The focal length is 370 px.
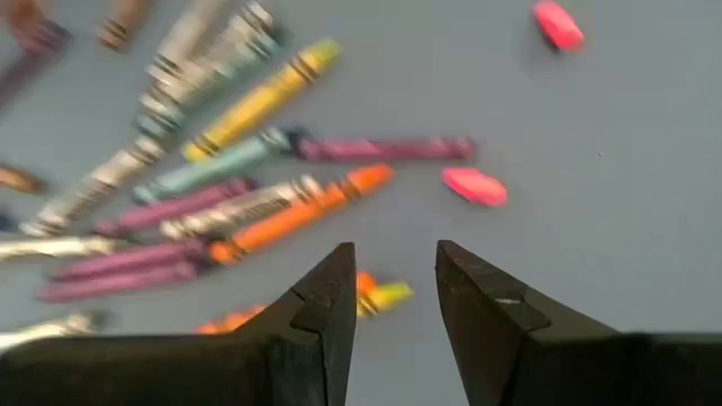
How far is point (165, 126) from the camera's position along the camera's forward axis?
18.7cm

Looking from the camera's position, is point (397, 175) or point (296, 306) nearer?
point (296, 306)

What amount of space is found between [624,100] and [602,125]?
1.5 centimetres

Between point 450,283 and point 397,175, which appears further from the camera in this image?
point 397,175

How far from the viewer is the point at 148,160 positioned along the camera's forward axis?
0.19 metres

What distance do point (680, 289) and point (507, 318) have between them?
0.473 ft

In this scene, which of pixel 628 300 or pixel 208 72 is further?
pixel 208 72

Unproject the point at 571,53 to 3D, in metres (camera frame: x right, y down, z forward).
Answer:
(0.100, -0.070, 0.172)

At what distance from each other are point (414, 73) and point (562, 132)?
0.243ft

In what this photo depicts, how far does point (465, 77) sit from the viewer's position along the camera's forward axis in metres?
0.18

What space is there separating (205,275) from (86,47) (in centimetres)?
14.5

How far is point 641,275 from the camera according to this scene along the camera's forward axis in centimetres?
15.7

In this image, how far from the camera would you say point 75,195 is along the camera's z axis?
0.606ft

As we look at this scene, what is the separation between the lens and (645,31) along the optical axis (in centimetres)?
16.9

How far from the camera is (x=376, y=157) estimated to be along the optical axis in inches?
6.74

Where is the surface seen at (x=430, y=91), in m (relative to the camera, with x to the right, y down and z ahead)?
(0.034, -0.053, 0.177)

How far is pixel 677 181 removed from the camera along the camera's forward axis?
16.0 cm

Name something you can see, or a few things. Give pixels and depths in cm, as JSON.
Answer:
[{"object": "orange crayon", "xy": [301, 211], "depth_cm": 16.9}]
